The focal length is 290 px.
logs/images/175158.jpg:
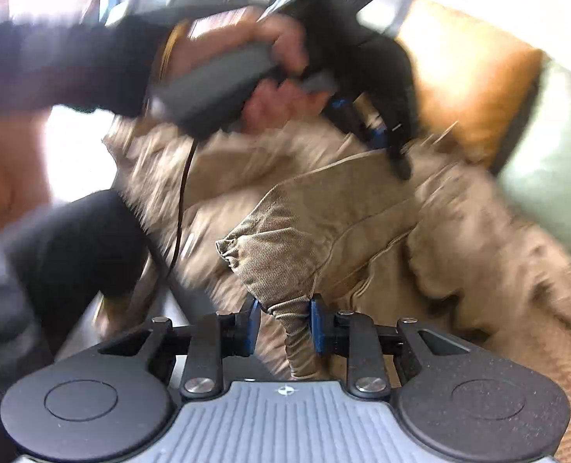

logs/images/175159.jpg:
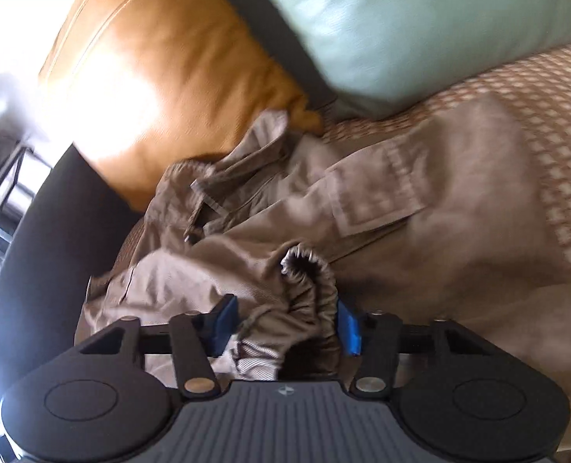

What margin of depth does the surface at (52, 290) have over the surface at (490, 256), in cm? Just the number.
30.3
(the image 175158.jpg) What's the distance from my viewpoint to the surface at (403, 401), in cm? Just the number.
5.1
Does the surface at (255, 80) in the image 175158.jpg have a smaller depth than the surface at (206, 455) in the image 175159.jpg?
No
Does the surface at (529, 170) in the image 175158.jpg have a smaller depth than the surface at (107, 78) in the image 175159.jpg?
No
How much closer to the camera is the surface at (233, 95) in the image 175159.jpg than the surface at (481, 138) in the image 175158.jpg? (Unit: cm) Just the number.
30.1
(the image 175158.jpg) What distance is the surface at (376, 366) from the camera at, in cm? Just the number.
6.6
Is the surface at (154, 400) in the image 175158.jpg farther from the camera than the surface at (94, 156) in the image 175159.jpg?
No
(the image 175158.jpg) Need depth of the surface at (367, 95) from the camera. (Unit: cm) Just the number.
20.8
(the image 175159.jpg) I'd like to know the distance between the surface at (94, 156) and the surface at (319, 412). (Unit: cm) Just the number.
50.6
